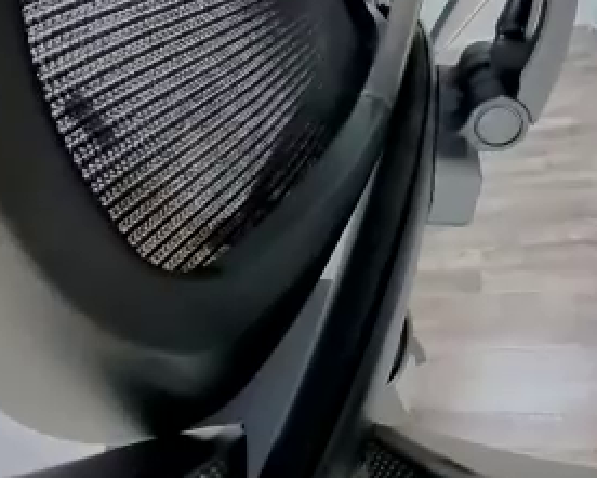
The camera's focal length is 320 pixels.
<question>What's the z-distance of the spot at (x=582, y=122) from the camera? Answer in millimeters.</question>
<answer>That's 1202 millimeters.</answer>
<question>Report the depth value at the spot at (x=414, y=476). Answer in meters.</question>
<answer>0.073 meters from the camera.</answer>
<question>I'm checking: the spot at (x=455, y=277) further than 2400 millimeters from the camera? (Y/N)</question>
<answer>N.</answer>
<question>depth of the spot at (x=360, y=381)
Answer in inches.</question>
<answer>3.7 inches or so.</answer>
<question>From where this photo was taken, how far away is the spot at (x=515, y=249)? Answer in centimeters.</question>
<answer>Approximately 103.5 centimeters.</answer>
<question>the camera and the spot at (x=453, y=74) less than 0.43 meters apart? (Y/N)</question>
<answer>Y.</answer>
